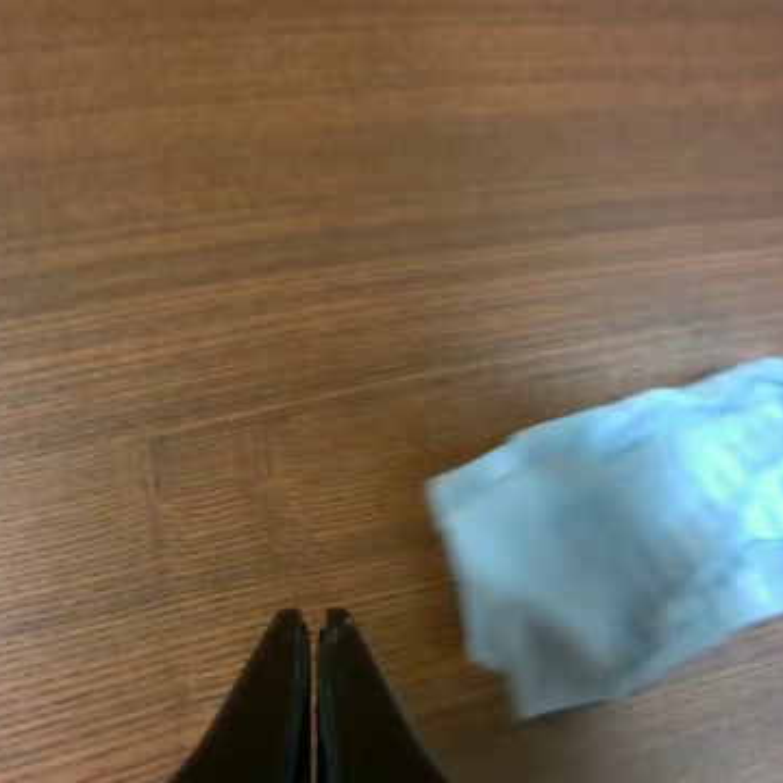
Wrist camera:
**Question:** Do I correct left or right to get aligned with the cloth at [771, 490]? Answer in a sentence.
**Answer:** To bring the tool in line with the cloth, nudge it right.

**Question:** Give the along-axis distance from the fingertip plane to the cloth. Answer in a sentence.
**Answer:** The along-axis distance from the fingertips to the cloth works out to 10.3 cm.

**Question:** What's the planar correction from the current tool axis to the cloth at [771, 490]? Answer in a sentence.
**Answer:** The alignment correction needed for the cloth at [771, 490] in the gripper's own frame is 13.4 cm right and 4.5 cm down.

